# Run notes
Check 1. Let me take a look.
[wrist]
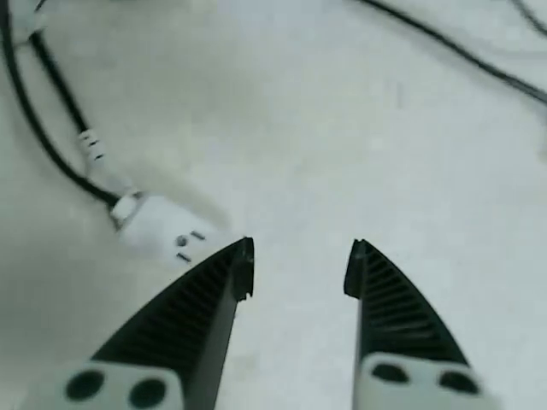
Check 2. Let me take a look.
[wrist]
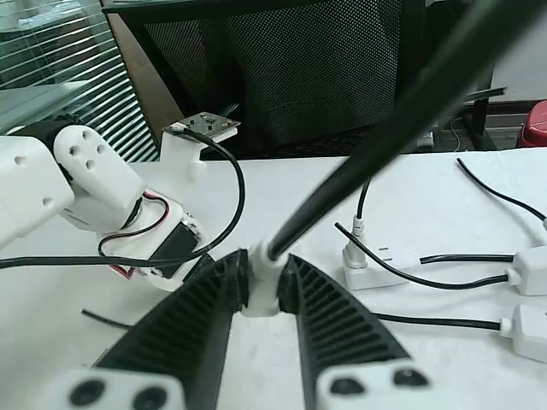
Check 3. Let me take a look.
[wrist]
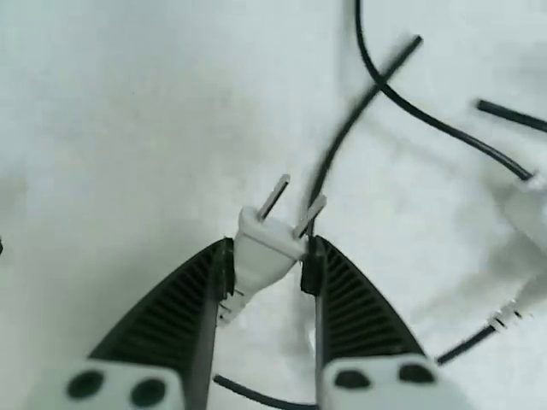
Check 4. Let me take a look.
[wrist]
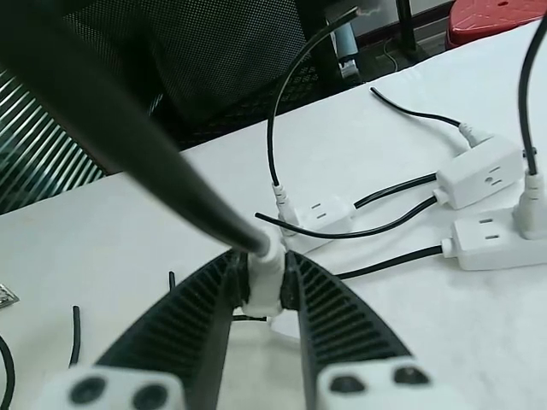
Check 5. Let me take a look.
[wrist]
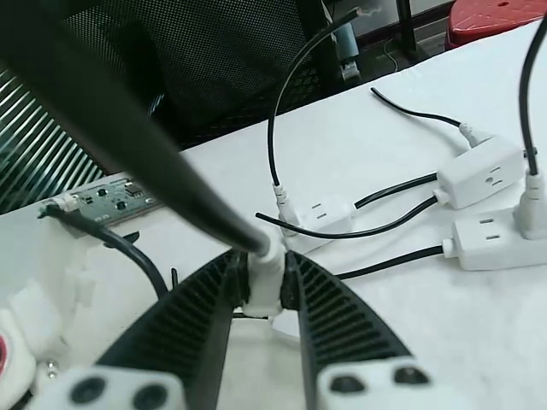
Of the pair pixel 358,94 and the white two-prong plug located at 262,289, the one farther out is pixel 358,94.
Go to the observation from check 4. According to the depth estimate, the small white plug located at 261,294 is 127 mm from the camera.
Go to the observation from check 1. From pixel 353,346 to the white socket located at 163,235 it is 118 mm.
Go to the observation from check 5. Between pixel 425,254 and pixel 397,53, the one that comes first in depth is pixel 425,254.
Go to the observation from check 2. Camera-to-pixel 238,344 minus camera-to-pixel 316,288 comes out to 159 mm.
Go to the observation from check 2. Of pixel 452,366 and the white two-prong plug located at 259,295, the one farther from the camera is pixel 452,366.
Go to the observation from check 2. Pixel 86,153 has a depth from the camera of 205 mm.
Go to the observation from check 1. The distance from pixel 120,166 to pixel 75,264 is 55 mm.
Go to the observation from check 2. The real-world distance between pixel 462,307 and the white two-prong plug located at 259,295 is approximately 201 mm.
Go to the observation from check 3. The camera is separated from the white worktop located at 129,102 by 178 mm.
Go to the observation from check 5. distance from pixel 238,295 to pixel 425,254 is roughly 160 mm
